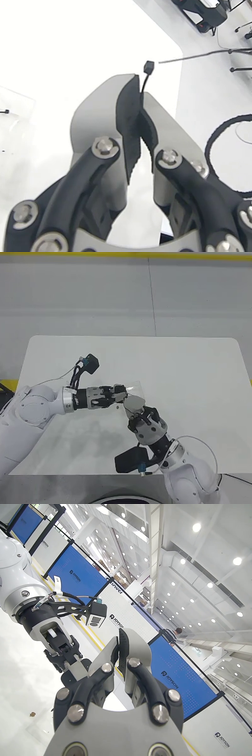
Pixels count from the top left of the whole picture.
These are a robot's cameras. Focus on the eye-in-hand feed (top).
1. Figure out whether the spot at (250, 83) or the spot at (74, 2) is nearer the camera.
the spot at (74, 2)
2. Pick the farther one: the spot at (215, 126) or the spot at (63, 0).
the spot at (215, 126)
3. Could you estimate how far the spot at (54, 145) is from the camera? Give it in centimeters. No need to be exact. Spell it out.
thirty-two centimetres
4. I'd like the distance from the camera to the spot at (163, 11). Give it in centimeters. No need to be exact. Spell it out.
two hundred thirty-eight centimetres
